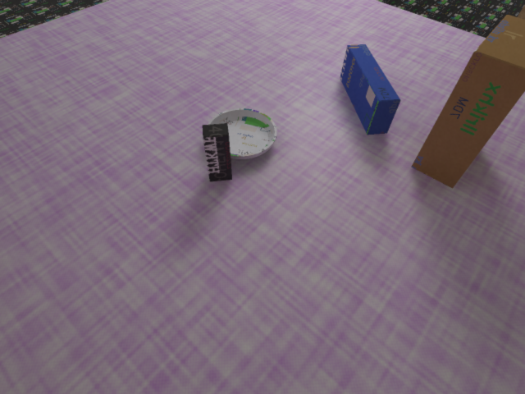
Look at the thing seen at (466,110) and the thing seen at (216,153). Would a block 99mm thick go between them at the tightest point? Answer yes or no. Yes.
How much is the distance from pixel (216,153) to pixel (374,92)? Roughly 161mm.
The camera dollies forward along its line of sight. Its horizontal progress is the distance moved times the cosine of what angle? Roughly 52 degrees.
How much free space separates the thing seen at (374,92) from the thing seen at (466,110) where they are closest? Roughly 39mm.
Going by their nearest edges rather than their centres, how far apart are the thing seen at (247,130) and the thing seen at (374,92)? Roughly 92mm.
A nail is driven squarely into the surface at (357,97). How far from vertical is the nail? Roughly 90 degrees.
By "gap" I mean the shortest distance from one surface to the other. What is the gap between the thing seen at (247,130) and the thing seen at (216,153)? Roughly 4mm.
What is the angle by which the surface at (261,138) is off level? Roughly 0 degrees.
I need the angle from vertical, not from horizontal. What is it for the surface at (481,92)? Roughly 0 degrees.
